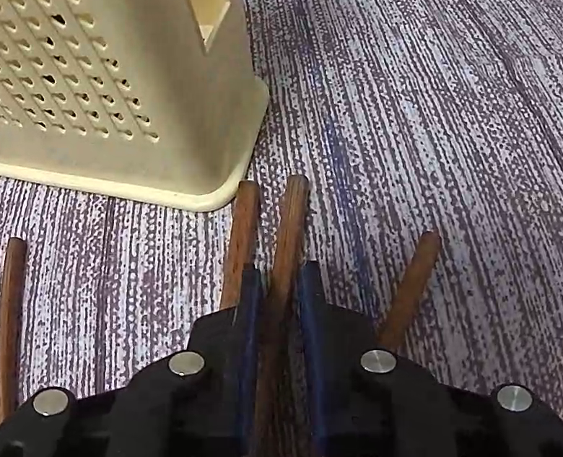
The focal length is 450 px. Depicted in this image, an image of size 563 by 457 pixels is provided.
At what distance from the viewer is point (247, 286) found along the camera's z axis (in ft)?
0.356

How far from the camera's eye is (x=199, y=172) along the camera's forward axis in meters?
0.135

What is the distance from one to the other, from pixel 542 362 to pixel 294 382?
0.236 ft

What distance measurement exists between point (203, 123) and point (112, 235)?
0.185 ft

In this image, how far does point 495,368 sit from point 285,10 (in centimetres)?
17.6

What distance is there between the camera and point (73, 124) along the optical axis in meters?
0.121

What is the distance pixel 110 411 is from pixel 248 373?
0.087ft

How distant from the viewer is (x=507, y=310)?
118 mm

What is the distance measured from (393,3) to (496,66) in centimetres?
6.1

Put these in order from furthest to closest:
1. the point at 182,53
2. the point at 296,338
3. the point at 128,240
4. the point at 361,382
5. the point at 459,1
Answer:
the point at 459,1 > the point at 128,240 > the point at 296,338 > the point at 182,53 > the point at 361,382

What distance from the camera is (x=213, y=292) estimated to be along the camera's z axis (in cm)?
13.4

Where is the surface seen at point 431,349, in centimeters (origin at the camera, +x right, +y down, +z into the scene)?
(4.2, 3.5, 11.7)

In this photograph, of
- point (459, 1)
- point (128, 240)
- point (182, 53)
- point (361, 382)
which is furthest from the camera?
point (459, 1)

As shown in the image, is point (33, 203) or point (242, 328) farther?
point (33, 203)

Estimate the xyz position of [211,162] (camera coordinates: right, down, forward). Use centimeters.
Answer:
(-2.2, -2.0, 13.6)

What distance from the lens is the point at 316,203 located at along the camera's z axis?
5.68 inches

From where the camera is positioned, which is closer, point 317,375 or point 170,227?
point 317,375

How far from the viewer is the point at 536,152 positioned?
0.459ft

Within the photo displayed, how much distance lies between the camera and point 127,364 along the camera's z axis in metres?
0.126

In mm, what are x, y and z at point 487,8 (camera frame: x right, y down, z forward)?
(101, -103, 178)

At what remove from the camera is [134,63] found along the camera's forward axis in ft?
0.300
